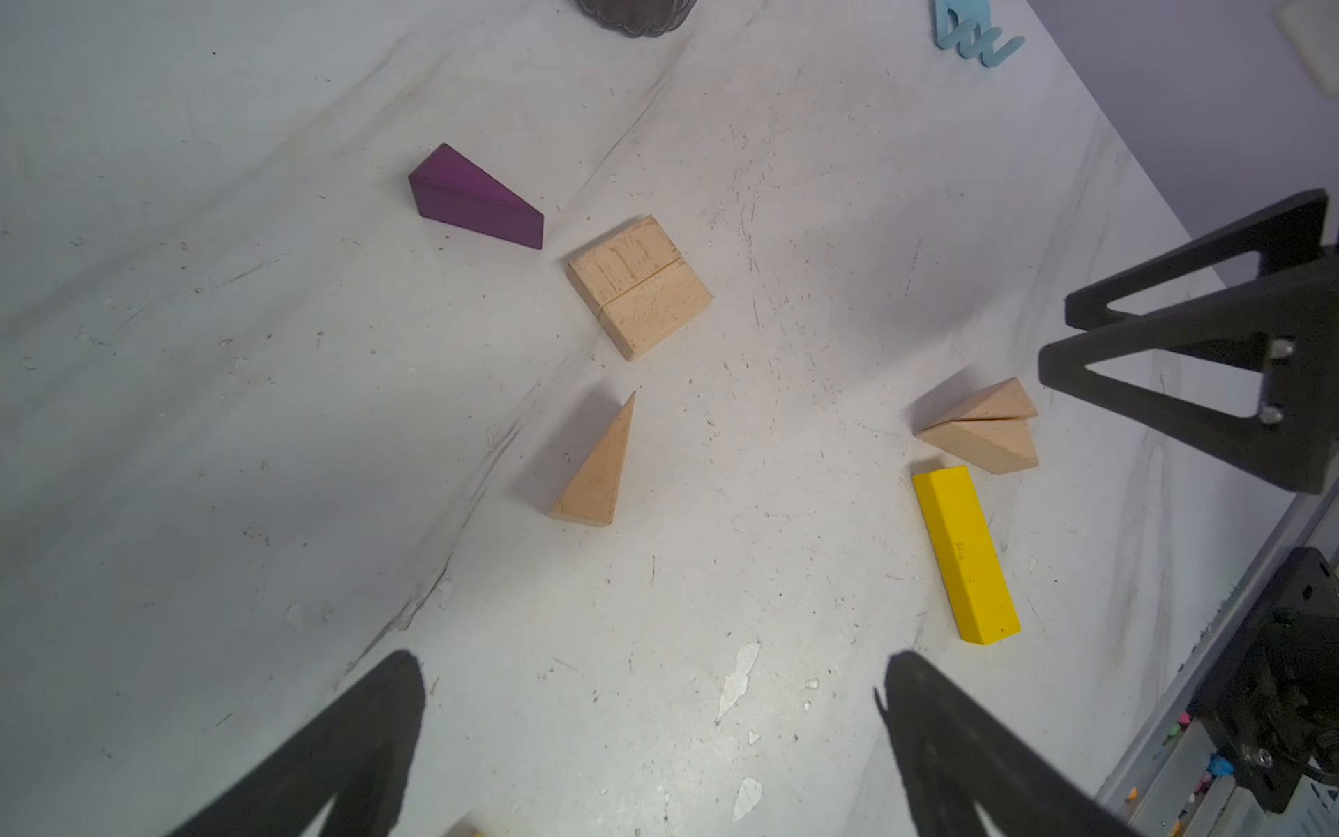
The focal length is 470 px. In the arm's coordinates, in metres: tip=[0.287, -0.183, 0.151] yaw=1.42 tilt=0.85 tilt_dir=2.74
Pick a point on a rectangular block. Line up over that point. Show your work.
Rectangular block: at (950, 507)
Going straight down, the gripper lands at: (583, 631)
Error right in the image: about 0.206 m
Error up in the image: about 0.059 m
Image right, in the arm's axes = (cos(yaw), sin(yaw)) = (cos(1.42), sin(1.42)) = (0.150, 0.989)
Image up, in the arm's axes = (-sin(yaw), cos(yaw)) = (-0.989, 0.150)
Move = error right * image right + error up * image up = 0.206 * (0.150, 0.989) + 0.059 * (-0.989, 0.150) = (-0.027, 0.213) m
Target = tip + move = (0.287, -0.183) + (-0.027, 0.213) = (0.260, 0.030) m
Length of the move = sqrt((-0.027)^2 + 0.213^2) = 0.215 m
Lined up before the move (within 0.02 m)? 0.215 >= 0.02, so no
